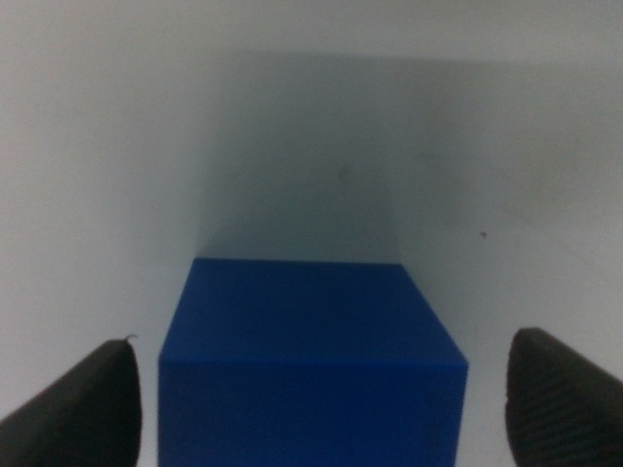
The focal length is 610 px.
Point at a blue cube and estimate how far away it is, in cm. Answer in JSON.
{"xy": [309, 367], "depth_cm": 10.7}
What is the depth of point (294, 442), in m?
0.109
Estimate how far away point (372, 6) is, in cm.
13.4
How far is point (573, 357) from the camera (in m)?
0.103
